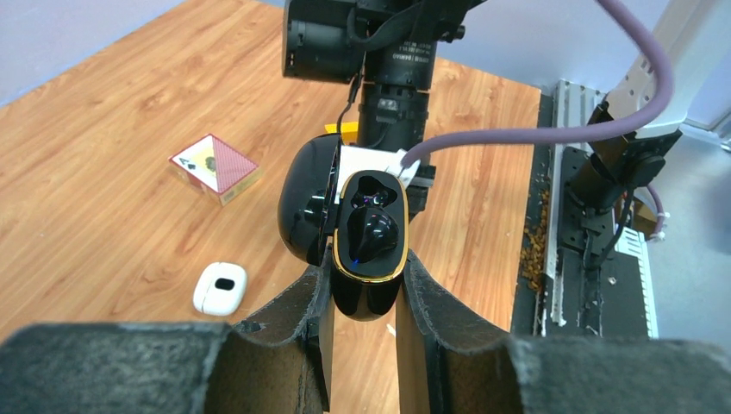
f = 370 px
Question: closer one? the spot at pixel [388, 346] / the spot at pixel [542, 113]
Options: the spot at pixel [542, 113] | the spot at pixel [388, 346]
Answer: the spot at pixel [388, 346]

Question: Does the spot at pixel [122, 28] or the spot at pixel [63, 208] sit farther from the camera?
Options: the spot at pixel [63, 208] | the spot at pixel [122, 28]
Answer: the spot at pixel [122, 28]

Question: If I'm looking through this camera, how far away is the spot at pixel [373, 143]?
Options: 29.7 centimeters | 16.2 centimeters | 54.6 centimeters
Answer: 29.7 centimeters

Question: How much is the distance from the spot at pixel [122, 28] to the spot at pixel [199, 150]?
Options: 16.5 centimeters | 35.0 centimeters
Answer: 35.0 centimeters

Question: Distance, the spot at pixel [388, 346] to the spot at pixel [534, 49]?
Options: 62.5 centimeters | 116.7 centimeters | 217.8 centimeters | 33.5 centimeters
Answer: 62.5 centimeters

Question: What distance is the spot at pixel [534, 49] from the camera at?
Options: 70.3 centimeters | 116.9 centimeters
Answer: 70.3 centimeters

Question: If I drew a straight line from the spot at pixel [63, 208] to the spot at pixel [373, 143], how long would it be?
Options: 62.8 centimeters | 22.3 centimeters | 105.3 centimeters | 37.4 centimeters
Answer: 37.4 centimeters

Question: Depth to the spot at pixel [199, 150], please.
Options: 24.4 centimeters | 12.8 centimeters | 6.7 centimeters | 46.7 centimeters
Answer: 46.7 centimeters

